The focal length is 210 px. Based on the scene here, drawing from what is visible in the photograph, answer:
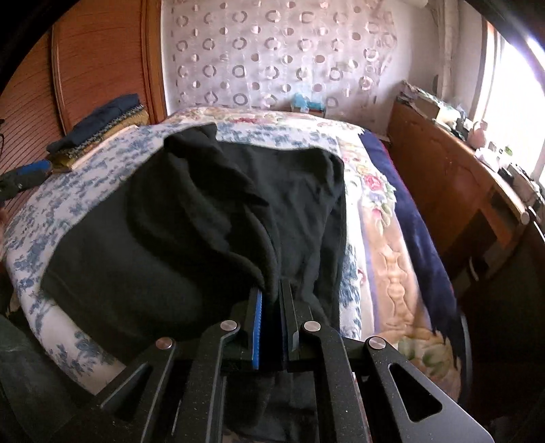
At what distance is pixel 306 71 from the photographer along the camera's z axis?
1506 millimetres

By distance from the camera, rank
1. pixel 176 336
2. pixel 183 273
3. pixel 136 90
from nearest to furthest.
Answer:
pixel 176 336 < pixel 183 273 < pixel 136 90

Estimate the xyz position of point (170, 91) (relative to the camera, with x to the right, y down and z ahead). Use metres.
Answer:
(-1.081, -1.502, 1.718)

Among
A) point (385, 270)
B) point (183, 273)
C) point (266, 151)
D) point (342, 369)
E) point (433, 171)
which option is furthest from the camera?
point (433, 171)

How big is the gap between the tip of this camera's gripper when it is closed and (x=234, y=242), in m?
0.039

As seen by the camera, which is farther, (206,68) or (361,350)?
(206,68)

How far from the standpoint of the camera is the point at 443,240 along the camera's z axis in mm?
1031

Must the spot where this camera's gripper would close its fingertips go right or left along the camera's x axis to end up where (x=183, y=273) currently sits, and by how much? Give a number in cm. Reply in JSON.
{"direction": "left", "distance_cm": 6.0}

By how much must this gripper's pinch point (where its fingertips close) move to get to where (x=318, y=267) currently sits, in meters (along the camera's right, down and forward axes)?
(0.029, -0.013, 0.010)

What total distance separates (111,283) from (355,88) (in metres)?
2.155

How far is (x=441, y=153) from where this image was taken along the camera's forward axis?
3.334ft

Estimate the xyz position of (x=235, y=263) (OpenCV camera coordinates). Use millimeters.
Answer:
(-21, 17, 120)

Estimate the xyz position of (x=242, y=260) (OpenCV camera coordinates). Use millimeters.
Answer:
(-17, 15, 119)

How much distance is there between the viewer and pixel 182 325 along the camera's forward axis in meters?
0.112

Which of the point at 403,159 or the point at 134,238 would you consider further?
the point at 403,159

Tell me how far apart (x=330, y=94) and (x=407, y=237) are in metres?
1.651

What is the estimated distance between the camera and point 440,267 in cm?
50.3

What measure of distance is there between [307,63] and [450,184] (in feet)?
5.001

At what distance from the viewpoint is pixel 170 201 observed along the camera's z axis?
0.165m

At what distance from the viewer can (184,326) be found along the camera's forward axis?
112mm

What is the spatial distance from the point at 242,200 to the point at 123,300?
11.3cm

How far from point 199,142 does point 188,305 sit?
0.493 ft

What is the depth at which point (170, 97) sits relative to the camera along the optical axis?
177.5 centimetres

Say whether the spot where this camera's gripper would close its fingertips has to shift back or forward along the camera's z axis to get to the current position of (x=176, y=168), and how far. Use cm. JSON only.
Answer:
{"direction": "forward", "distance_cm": 4.5}

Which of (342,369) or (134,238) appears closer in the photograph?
(342,369)

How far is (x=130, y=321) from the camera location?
108 millimetres

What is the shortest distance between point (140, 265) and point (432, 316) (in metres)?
0.627
